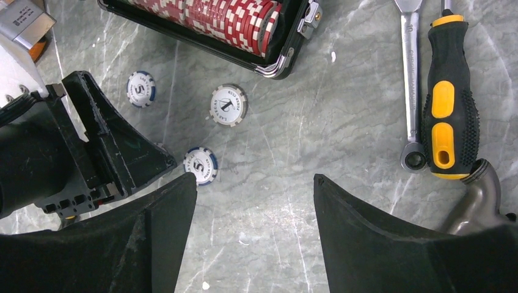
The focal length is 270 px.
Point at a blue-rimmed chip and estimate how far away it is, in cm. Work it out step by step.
Location: (141, 88)
Edges: (141, 71), (141, 107)
Apparent size = 107 - 71 = 36 px
Actual size ≈ 3.9 cm
Distance from the camera = focal length · actual size / apparent size = 270 · 3.9 / 36 = 29.2 cm
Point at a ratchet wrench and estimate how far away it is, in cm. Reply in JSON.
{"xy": [412, 155], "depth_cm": 19.3}
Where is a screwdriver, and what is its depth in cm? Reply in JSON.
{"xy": [450, 132], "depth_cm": 16.0}
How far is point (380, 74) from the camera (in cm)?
19.7
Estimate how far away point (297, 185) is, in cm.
23.3
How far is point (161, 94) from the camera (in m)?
0.281
